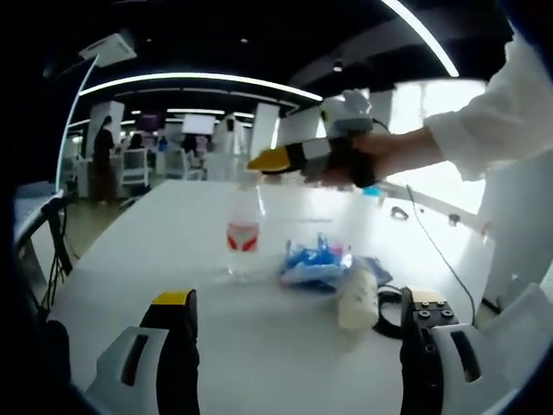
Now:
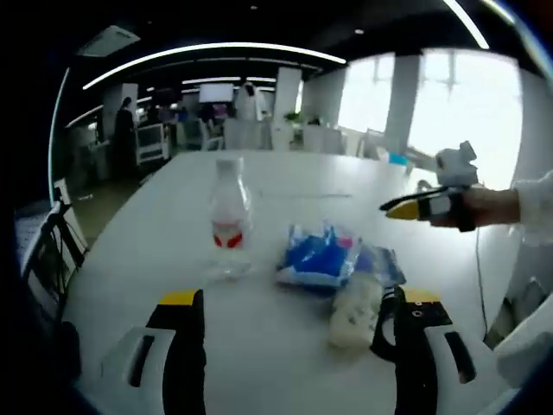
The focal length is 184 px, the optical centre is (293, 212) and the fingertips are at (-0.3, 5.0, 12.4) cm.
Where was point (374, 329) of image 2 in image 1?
[377, 307]
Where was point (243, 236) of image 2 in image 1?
[257, 240]
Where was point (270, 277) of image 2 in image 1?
[274, 281]
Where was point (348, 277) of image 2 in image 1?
[348, 268]
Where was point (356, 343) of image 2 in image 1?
[365, 319]
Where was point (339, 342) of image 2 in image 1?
[347, 324]
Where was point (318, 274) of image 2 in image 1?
[325, 265]
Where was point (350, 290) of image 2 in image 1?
[352, 276]
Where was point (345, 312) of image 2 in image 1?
[351, 294]
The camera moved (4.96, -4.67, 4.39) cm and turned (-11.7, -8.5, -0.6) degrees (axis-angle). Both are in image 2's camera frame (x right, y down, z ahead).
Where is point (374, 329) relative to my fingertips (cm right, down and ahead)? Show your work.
Match in image 1: (377, 307)
Lens distortion: too large to triangulate
Depth by eye ~ 16.2 cm
Right of the camera ~ 9.1 cm
Down from the camera ~ 13.3 cm
From the fingertips = (right, down, depth) - fingertips = (9.1, 13.3, 16.2) - (-0.3, 5.0, 12.4) = (9.4, 8.3, 3.8) cm
Between the fingers? no
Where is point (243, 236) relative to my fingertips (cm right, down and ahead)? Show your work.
Match in image 1: (257, 240)
Lens distortion: small
Without the rotation = (257, 240) rotated by (11.7, 8.5, 0.6) degrees = (285, 202)
Parallax in x = 285 - 243 = 42 px
Pixels from centre = 285 - 293 = -8 px
Depth = (focal length * move right - pixels from centre * move ahead) / parallax = (184 * 4.96 - (-8) * 4.39) / 42 = (912.64 - (-35.12)) / 42 = 947.76 / 42 = 22.6 cm
Right of the camera ~ -6.4 cm
Down from the camera ~ 3.1 cm
From the fingertips = (right, down, depth) - fingertips = (-6.4, 3.1, 22.6) - (-0.3, 5.0, 12.4) = (-6.1, -1.9, 10.2) cm
Between the fingers? no
